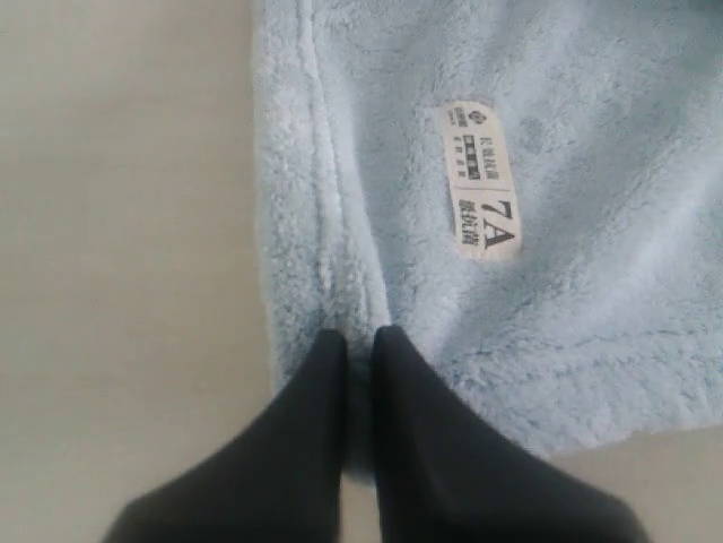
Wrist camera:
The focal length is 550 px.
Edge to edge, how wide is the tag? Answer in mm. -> Approximately 23 millimetres
